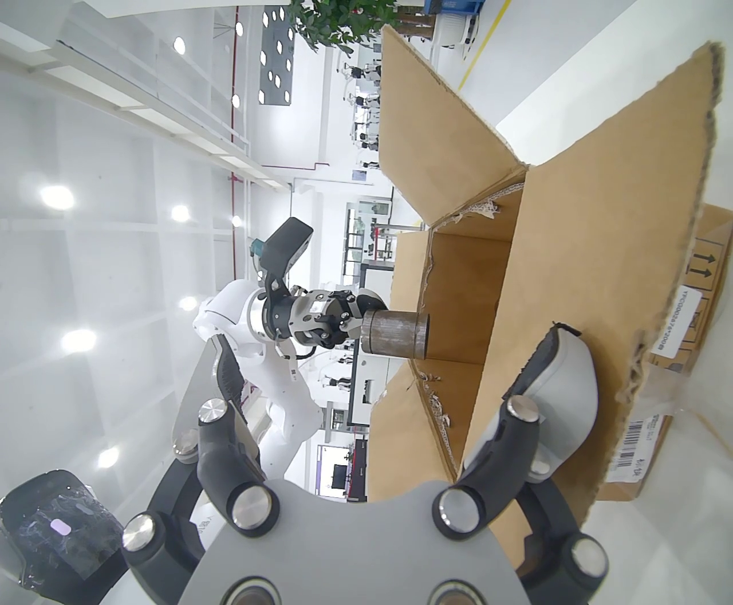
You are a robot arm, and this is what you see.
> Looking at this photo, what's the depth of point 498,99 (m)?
1.889 metres
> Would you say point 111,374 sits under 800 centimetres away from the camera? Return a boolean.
true
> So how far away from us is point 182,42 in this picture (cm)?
329.0 centimetres
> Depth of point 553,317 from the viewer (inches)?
4.5 inches
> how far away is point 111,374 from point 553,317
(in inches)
182.0 inches
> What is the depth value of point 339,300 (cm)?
35.9 centimetres
